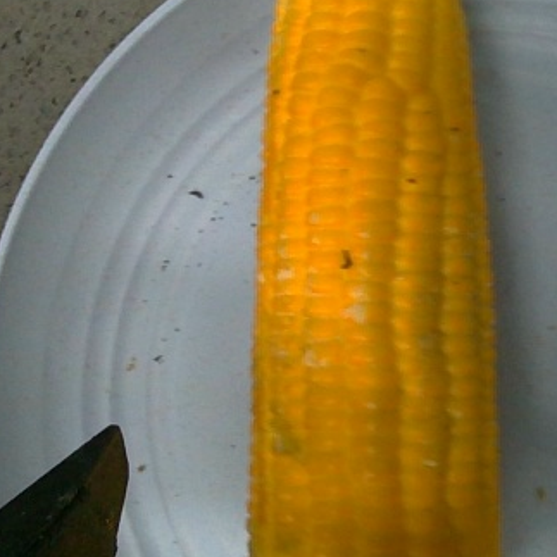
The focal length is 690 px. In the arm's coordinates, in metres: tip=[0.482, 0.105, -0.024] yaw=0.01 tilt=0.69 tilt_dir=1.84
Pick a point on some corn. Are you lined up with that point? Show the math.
Corn: at (371, 506)
Going straight down, the gripper lands at: (407, 435)
Gap right in the image: about -0.006 m
Gap up in the image: about -0.012 m
Image right, in the arm's axes = (cos(yaw), sin(yaw)) = (cos(0.01), sin(0.01)) = (1.000, 0.010)
Image up, in the arm's axes = (-sin(yaw), cos(yaw)) = (-0.010, 1.000)
Move = gap right * image right + gap up * image up = -0.006 * (1.000, 0.010) + (-0.012) * (-0.010, 1.000) = (-0.006, -0.012) m
New position = tip + move = (0.482, 0.105) + (-0.006, -0.012) = (0.476, 0.093) m
Distance to move = sqrt((-0.006)^2 + (-0.012)^2) = 0.013 m
Lined up (within 0.02 m)? 0.013 < 0.02, so yes
